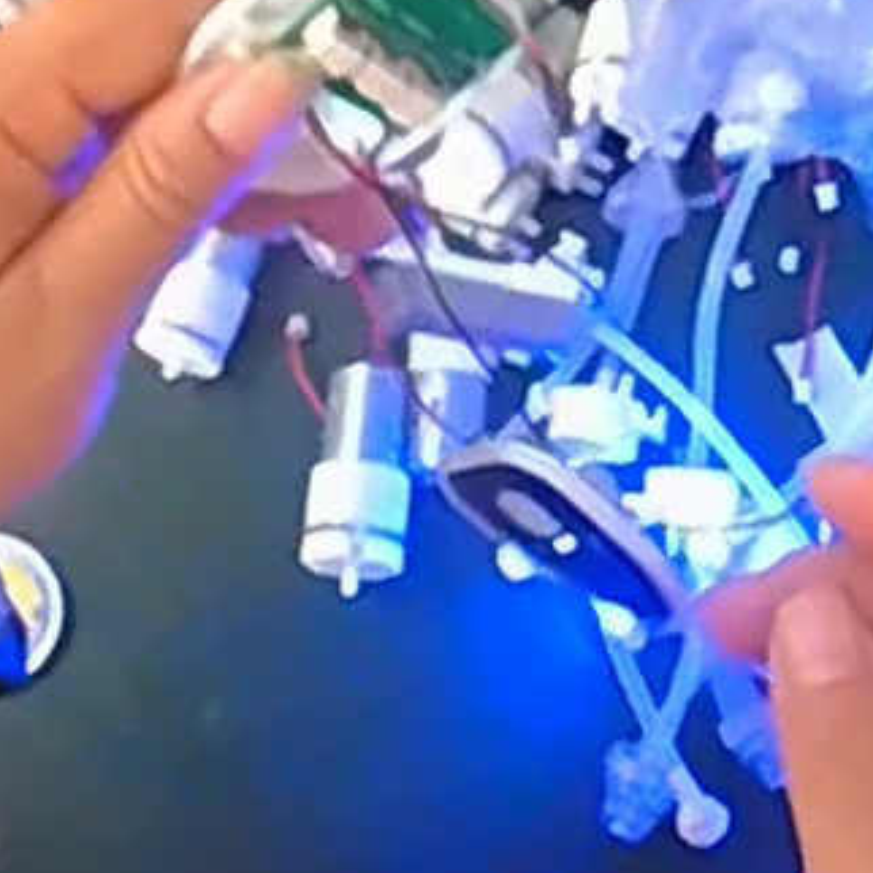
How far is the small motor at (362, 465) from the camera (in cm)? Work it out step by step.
Edges: (373, 363), (347, 598)
Actual size ~ 7.1 cm
Size in pixels = sqrt((373 - 347)**2 + (598 - 363)**2) = 236 px
Focal length ~ 1920 px
Depth = focal length * actual size / size in pixels = 1920 * 7.1 / 236 = 57.8 cm
